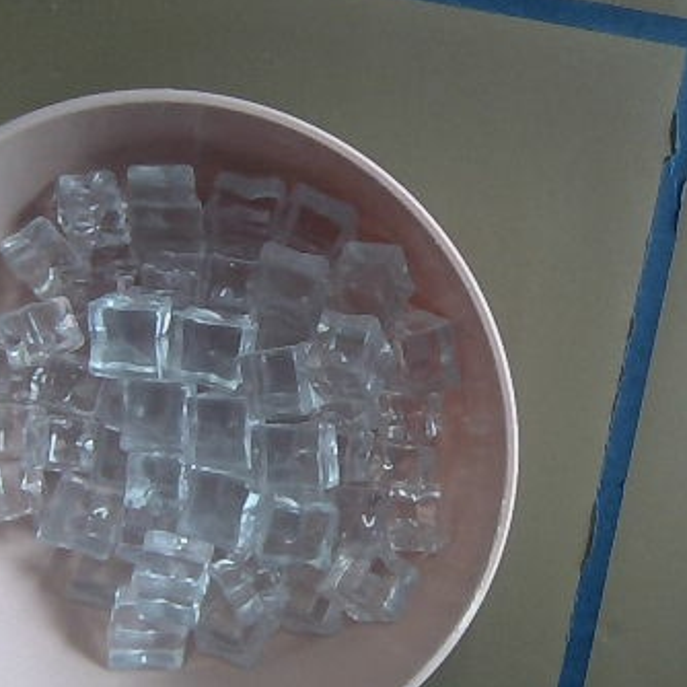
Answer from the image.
* **width of the ice located at <33, 332> in scene:** 1.9 cm
* **the ice located at <33, 332> len:** 2.7 cm
